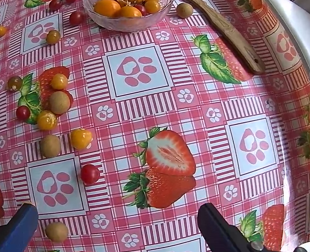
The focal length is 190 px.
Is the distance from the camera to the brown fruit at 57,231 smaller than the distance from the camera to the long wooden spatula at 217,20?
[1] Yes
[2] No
[1]

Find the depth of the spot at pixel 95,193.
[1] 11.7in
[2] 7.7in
[2]

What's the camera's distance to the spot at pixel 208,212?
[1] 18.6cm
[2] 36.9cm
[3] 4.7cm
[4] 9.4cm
[4]

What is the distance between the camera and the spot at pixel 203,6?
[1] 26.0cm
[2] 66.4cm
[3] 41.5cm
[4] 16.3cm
[1]

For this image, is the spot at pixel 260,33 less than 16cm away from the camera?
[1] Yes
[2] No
[2]

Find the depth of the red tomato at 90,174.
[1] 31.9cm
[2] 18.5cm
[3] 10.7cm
[2]

